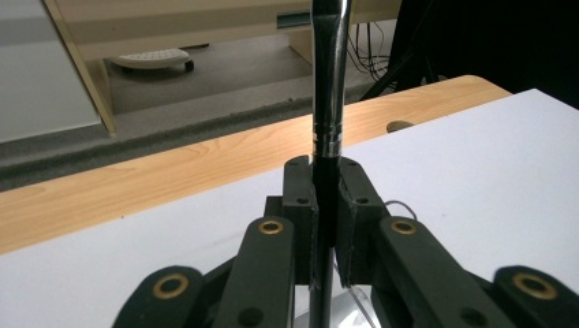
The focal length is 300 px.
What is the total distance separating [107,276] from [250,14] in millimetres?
1237

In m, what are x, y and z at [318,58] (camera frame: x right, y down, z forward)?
(0.008, -0.028, 0.078)

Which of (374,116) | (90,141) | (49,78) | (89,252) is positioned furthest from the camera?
(90,141)

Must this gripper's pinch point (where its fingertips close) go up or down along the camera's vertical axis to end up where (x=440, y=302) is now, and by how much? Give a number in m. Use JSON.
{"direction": "down", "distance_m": 0.017}

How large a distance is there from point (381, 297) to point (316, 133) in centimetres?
4.7

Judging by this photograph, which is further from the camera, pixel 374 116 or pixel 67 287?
pixel 374 116

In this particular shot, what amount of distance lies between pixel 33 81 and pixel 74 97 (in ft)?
0.40

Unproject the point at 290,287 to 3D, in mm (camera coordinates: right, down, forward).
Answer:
(0, 23, 54)

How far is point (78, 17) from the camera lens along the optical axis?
971 mm

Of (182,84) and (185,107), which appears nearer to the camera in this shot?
(185,107)

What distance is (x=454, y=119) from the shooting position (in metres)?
0.39

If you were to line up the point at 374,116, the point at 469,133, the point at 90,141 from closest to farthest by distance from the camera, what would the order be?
the point at 469,133, the point at 374,116, the point at 90,141

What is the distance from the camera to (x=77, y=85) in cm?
107.3

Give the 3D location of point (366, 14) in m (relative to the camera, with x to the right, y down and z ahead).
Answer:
(0.390, -0.762, 1.507)

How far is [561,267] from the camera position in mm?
243

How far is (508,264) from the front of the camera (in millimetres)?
243

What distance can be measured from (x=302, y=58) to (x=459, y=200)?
1750mm

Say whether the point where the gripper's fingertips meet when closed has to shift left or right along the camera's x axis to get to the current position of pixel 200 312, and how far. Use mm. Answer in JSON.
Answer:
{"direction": "left", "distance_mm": 27}

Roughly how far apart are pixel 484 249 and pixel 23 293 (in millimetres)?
357

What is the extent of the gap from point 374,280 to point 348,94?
5.599 feet

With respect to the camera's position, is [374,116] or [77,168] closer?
[374,116]

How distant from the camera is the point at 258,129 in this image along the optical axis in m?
0.39

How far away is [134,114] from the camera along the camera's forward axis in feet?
4.54

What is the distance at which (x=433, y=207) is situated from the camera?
0.28 metres

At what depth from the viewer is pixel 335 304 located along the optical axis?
0.21 meters

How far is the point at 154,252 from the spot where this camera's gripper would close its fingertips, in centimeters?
18.0

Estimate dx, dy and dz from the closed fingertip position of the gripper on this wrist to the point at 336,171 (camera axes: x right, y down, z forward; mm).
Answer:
(4, -5, -24)
